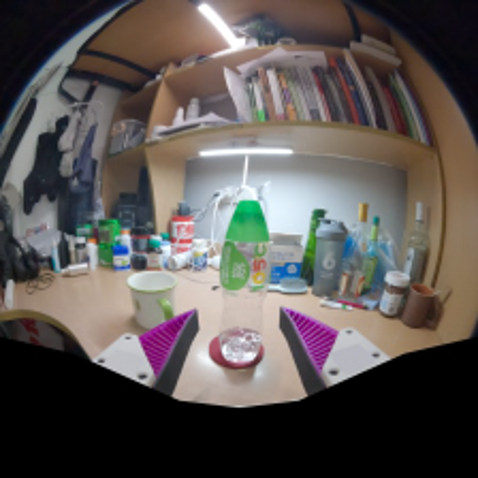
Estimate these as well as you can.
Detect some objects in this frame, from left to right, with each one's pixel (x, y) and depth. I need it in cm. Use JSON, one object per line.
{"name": "white mug", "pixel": [154, 293], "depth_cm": 26.6}
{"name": "red round coaster", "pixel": [214, 346], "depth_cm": 26.4}
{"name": "clear plastic bottle", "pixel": [244, 263], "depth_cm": 19.5}
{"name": "book", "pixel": [261, 116], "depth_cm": 44.8}
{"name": "book", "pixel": [263, 82], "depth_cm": 41.0}
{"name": "book", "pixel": [278, 105], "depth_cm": 40.4}
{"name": "book", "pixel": [289, 103], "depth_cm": 40.1}
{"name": "green glass bottle", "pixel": [308, 259], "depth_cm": 57.4}
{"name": "gray shaker bottle", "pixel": [329, 235], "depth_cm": 44.7}

